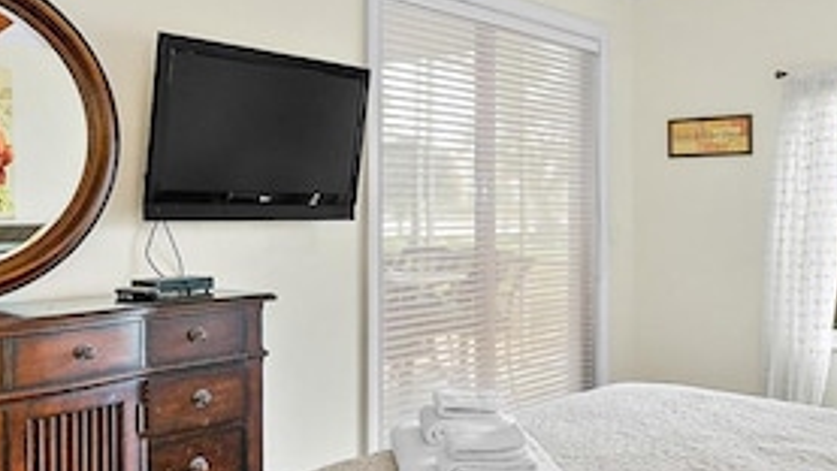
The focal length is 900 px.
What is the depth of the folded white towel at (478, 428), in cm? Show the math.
Opposite edges: (421, 429), (524, 434)
Physical size ≈ 21.3 cm
Size in the image = √((524 - 421)² + (434 - 429)²) = 103 px
Depth = focal length · physical size / size in the image = 900 · 21.3 / 103 = 186.1 cm
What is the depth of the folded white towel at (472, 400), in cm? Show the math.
Opposite edges: (430, 405), (505, 405)
Physical size ≈ 17.3 cm
Size in the image = 505 - 430 = 75 px
Depth = focal length · physical size / size in the image = 900 · 17.3 / 75 = 207.6 cm
